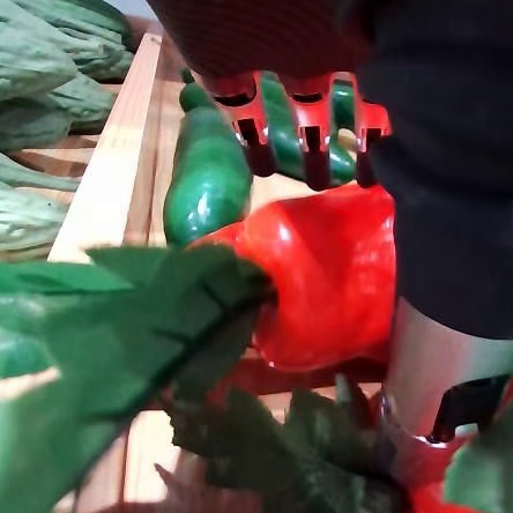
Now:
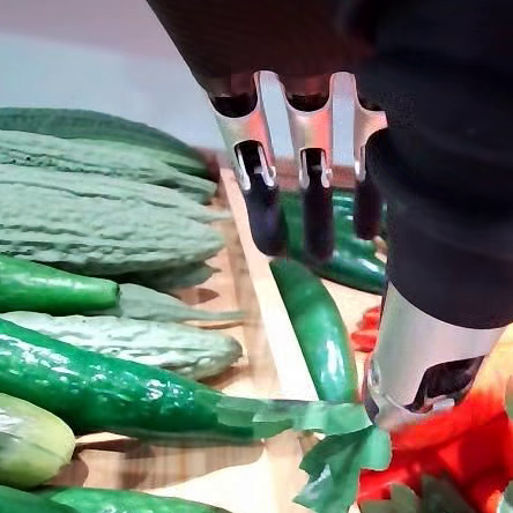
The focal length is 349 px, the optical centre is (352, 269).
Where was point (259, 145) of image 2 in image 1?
moved
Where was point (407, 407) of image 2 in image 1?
on the gripper
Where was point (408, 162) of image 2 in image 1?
on the gripper
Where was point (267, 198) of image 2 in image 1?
moved
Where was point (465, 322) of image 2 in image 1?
on the gripper
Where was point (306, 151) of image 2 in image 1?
moved
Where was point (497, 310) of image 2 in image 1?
on the gripper
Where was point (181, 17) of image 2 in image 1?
on the gripper
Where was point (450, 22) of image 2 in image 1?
on the gripper
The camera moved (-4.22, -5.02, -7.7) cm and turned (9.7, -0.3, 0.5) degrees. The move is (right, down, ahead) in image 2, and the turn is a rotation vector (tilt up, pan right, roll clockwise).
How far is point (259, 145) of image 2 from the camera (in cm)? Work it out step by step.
Same point in image 1: it moved, so can't triangulate
Depth ≈ 13.5 cm
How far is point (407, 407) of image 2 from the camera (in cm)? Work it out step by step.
Same point in image 1: it moves with the camera, so can't triangulate
Depth ≈ 9.4 cm
